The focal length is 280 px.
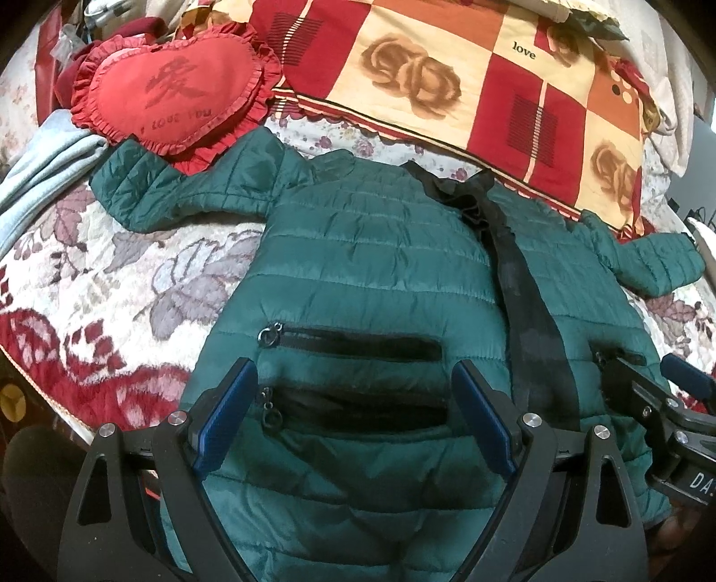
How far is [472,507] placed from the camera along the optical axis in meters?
0.107

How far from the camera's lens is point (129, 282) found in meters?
0.234

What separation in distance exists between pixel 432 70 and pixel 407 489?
2.024ft

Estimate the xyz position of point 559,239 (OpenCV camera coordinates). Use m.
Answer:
(0.290, -0.077, 0.308)

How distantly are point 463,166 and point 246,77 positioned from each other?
1.525ft

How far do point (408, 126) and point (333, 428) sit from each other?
48.9cm

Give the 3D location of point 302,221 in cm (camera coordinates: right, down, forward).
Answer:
(-4.8, -6.6, 24.5)

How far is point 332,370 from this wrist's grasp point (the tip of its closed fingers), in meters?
0.035

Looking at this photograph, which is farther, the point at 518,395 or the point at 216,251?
the point at 216,251

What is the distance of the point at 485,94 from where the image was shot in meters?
0.398

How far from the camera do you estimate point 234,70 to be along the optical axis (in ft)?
1.221

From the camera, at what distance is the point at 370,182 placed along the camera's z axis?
0.337m

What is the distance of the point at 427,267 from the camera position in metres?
0.218

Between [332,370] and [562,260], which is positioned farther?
[562,260]

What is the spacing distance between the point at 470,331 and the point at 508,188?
0.392m

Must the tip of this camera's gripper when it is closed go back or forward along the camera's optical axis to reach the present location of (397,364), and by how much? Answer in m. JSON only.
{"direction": "forward", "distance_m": 0.034}

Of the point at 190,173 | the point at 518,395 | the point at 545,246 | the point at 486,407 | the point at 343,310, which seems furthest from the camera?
the point at 190,173

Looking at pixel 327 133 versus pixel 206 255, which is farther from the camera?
pixel 327 133

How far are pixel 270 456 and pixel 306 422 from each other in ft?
0.096

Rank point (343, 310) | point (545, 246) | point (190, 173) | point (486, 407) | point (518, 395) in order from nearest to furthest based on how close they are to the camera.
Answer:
point (486, 407), point (518, 395), point (343, 310), point (545, 246), point (190, 173)

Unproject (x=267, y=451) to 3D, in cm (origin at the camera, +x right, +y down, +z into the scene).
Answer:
(-4.9, 8.8, 13.1)

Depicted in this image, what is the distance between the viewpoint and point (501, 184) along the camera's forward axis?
0.454 meters

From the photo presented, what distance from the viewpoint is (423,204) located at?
0.309 meters

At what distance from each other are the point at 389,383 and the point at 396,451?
4.1cm

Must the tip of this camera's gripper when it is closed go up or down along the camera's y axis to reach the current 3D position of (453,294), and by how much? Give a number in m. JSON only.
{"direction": "up", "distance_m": 0.034}

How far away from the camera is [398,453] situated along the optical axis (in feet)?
0.414

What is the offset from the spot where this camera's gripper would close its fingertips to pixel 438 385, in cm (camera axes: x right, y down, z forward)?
(5.0, 2.0, 2.3)
